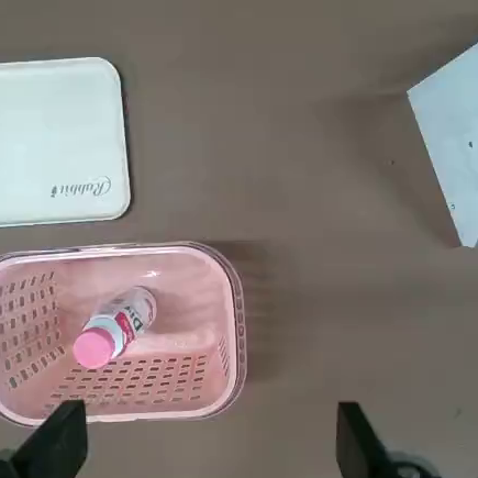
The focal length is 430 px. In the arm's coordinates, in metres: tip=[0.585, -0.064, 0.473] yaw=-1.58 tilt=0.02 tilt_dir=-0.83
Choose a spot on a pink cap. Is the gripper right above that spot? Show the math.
Pink cap: pixel (91, 349)
Where the gripper would land: (229, 286)
Gap right in the picture ≈ -0.140 m
Gap up in the picture ≈ -0.061 m
Picture right, in the arm's axes = (cos(yaw), sin(yaw)) = (cos(-1.58), sin(-1.58)) = (-0.009, -1.000)
Picture up, in the arm's axes = (-sin(yaw), cos(yaw)) = (1.000, -0.009)
Move = gap right · picture right + gap up · picture up = -0.140 · (-0.009, -1.000) + (-0.061) · (1.000, -0.009) = (-0.060, 0.141) m
Target = tip + move = (0.585, -0.064) + (-0.060, 0.141) = (0.525, 0.077) m
Distance to move = √((-0.060)² + 0.141²) = 0.153 m
Lined up (within 0.02 m)? 0.153 ≥ 0.02, so no
